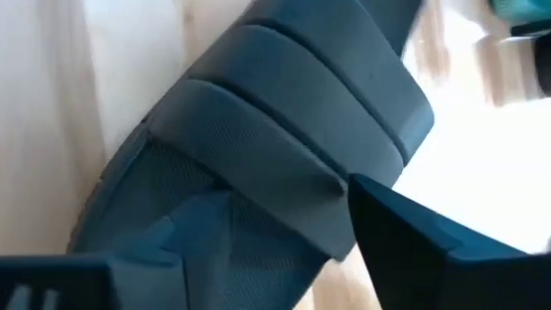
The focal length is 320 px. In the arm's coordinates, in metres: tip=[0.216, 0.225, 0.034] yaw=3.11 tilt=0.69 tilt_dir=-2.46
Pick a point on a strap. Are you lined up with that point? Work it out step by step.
Strap: pixel (340, 221)
Spot straight below the gripper: (297, 187)
Offset right in the picture ≈ 0.010 m
Offset up in the picture ≈ -0.010 m
Picture right, in the arm's axes = (cos(yaw), sin(yaw)) = (cos(3.11), sin(3.11)) = (-1.000, 0.032)
Picture up, in the arm's axes = (-sin(yaw), cos(yaw)) = (-0.032, -1.000)
Move = offset right × picture right + offset up × picture up = 0.010 × (-1.000, 0.032) + (-0.010) × (-0.032, -1.000) = (-0.010, 0.010) m
Goal = tip + move = (0.216, 0.225) + (-0.010, 0.010) = (0.206, 0.235) m
Length of the move = √((-0.010)² + 0.010²) = 0.014 m
Lined up (within 0.02 m)? 0.014 < 0.02, so yes
